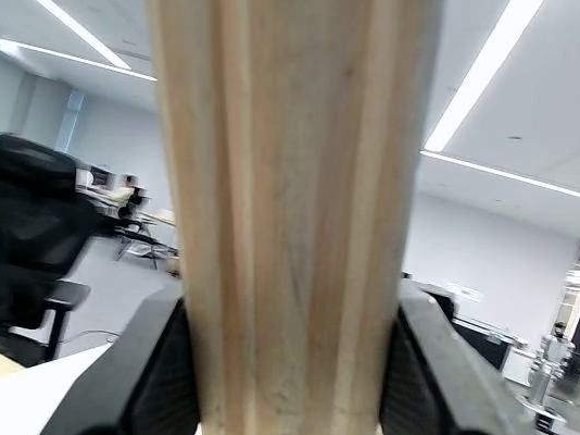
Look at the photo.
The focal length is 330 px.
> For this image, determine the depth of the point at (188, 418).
Looks like 7 centimetres.
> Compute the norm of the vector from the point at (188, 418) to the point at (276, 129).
~6 centimetres
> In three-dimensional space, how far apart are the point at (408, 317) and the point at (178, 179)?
About 5 centimetres apart.
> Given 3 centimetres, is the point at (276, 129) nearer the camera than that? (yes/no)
no
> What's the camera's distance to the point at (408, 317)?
7 centimetres or so.
